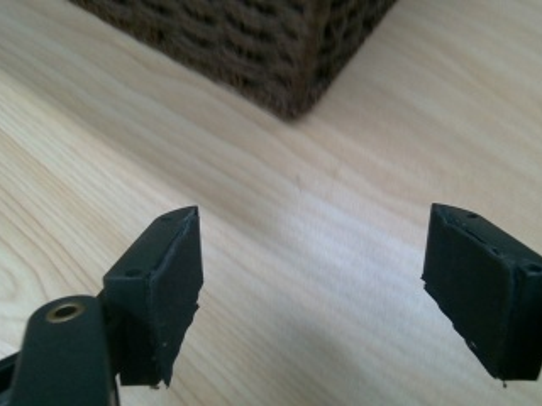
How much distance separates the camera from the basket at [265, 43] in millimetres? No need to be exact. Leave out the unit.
153

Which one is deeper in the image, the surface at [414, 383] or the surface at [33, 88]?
surface at [33, 88]

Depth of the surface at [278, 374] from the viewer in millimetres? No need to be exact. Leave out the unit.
129

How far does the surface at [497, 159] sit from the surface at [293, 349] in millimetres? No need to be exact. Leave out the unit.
142

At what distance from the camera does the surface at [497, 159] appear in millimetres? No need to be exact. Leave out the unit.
185

